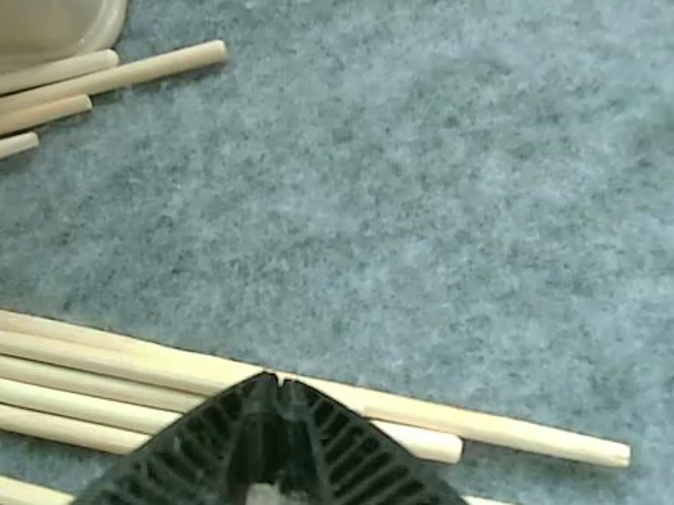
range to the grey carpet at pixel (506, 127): 0.169 m.
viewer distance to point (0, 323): 0.167 m.
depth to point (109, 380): 0.156 m.
